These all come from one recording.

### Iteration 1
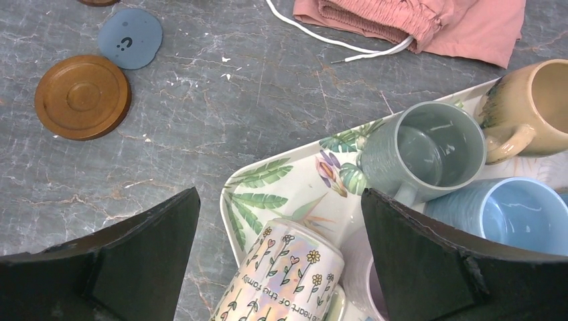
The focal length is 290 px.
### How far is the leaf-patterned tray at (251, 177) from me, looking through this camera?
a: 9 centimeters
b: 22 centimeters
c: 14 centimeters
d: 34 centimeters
d: 34 centimeters


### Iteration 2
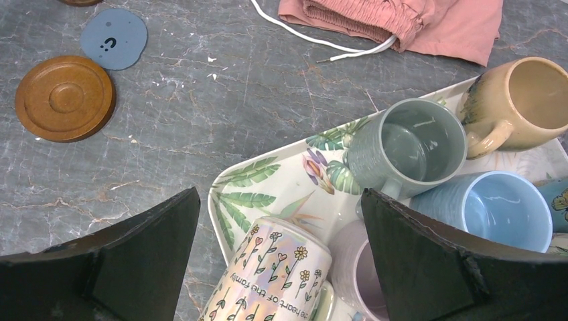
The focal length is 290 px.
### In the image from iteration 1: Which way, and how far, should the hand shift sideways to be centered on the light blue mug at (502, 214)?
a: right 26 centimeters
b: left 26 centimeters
a: right 26 centimeters

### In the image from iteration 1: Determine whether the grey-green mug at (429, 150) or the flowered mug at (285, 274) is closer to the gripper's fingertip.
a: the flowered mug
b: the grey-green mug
a: the flowered mug

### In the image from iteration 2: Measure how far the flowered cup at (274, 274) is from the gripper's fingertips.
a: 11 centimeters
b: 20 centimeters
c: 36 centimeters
a: 11 centimeters

